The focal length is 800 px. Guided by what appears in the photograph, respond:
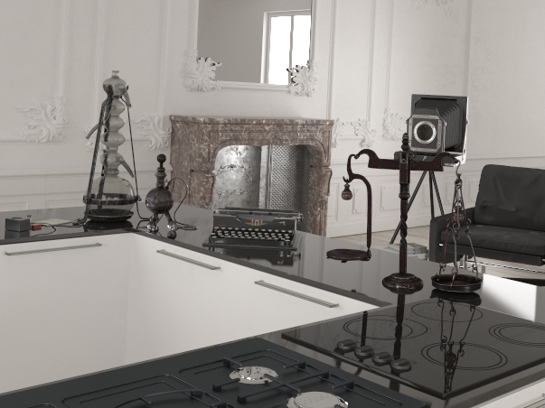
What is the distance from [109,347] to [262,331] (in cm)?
92

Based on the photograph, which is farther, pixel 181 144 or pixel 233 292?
pixel 181 144

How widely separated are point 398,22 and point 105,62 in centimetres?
357

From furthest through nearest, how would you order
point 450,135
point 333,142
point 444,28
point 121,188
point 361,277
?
point 444,28 → point 333,142 → point 450,135 → point 121,188 → point 361,277

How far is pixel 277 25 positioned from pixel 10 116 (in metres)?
2.67

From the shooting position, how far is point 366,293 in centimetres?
244

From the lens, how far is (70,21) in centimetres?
621

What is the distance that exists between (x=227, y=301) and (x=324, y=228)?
4.77 m

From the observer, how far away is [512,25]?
10.0m

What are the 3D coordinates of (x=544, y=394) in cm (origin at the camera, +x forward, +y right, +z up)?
(179, 60, -42)

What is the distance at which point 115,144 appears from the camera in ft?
11.6

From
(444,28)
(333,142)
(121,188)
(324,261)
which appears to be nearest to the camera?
(324,261)

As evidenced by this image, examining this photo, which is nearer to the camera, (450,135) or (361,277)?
(361,277)

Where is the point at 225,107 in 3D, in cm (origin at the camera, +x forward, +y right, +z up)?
(726, -43, 87)

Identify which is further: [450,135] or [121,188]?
[450,135]

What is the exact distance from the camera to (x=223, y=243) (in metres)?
3.12

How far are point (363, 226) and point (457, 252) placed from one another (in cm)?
277

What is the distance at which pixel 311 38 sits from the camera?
7.80 m

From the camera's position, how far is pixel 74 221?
3526 mm

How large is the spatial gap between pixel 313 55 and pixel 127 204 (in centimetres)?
466

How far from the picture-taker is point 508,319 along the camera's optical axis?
7.14 ft

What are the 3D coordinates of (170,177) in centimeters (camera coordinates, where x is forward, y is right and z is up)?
(697, -87, 23)

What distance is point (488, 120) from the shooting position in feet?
32.5
